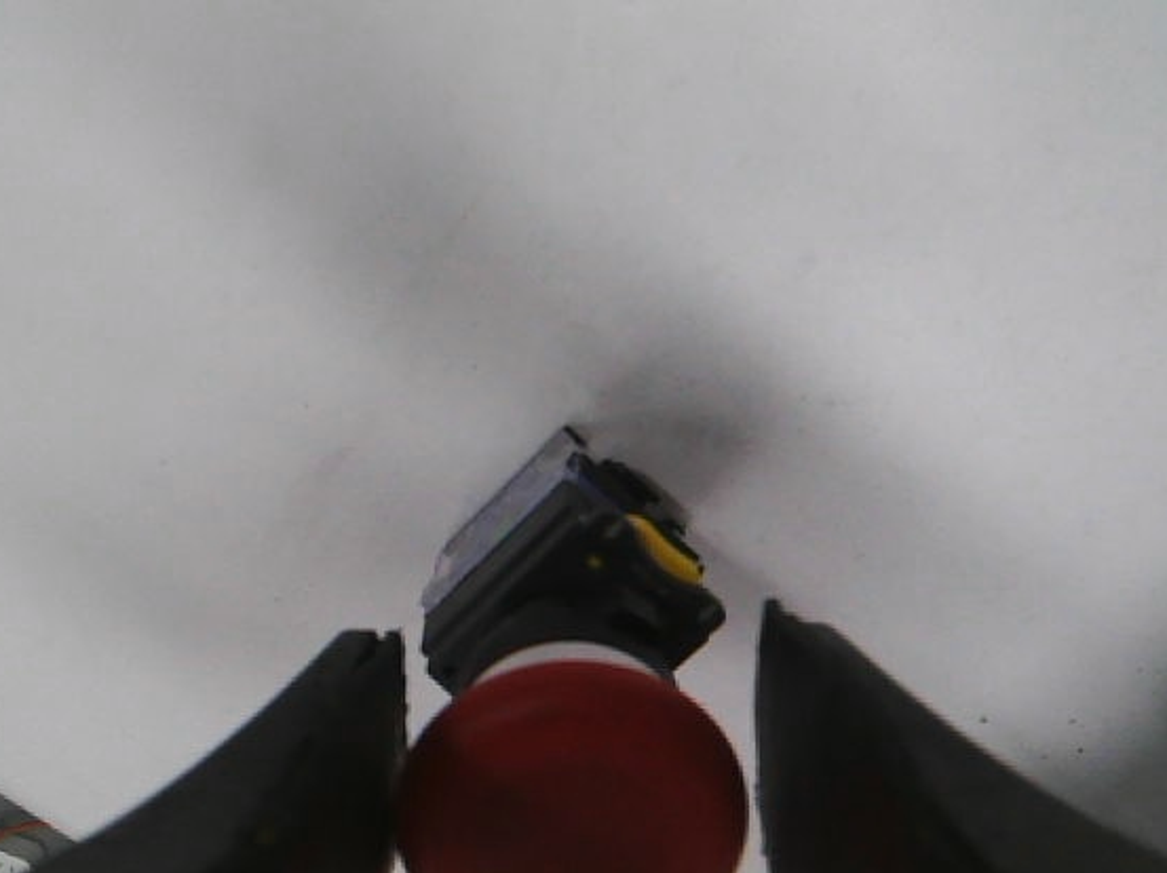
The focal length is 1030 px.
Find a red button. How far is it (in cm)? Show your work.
Position in the image: (575, 796)
Edges: (402, 816), (745, 816)
Apparent size = 745 - 402 = 343 px
Actual size ≈ 3.7 cm
Distance from the camera = focal length × actual size / apparent size = 1030 × 3.7 / 343 = 11.1 cm
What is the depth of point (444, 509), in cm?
18.1
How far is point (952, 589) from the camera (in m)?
0.19
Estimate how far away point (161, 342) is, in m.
0.17
